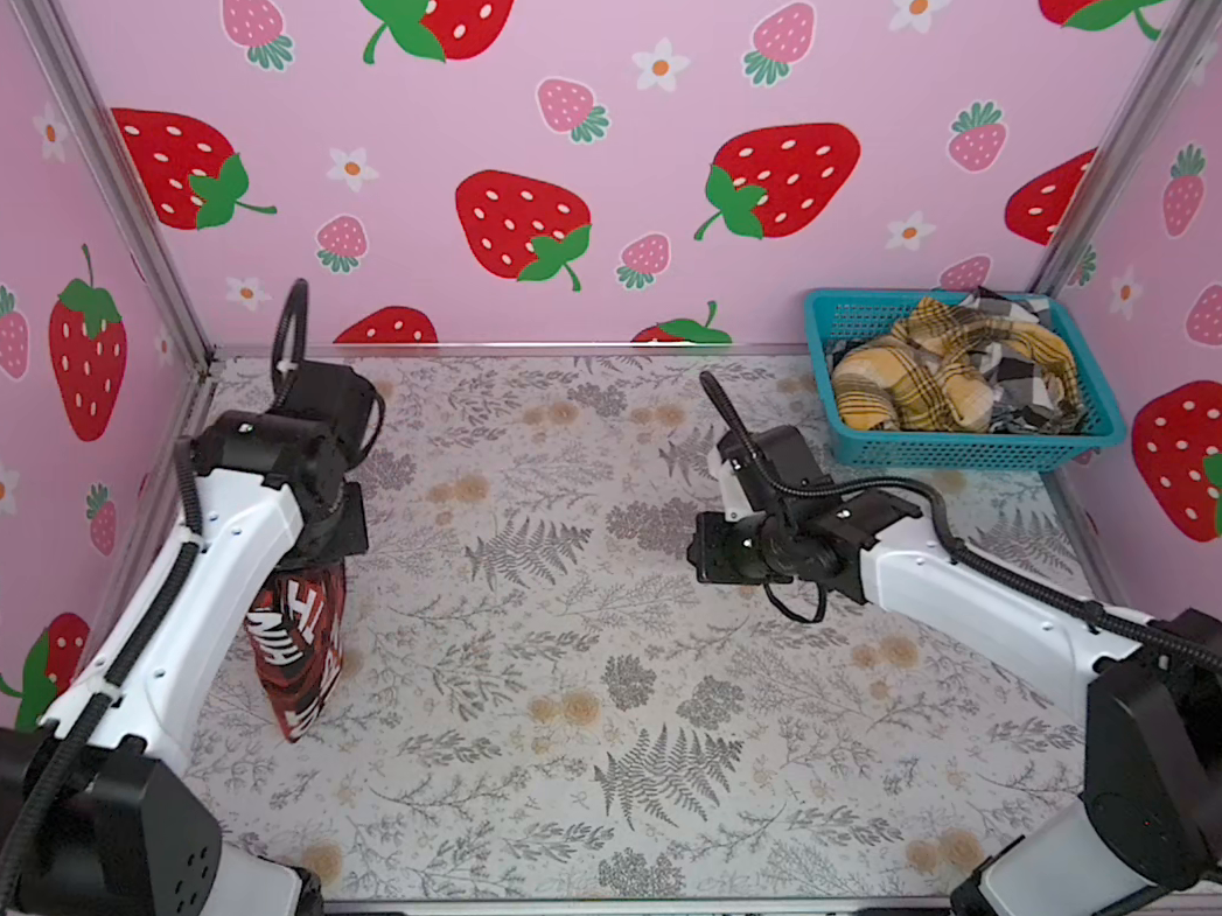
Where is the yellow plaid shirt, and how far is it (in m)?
(940, 371), 1.076 m
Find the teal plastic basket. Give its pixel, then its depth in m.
(907, 372), 1.061 m
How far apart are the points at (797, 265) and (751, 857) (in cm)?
73.2
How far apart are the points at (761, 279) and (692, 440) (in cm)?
24.8
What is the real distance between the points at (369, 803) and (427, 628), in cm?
19.3
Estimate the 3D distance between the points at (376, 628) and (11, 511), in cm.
38.5
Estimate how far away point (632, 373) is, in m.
1.21
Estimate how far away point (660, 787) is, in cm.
85.5
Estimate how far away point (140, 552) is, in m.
1.08
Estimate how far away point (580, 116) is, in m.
1.00
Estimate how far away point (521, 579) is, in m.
1.00
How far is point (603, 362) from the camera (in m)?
1.23
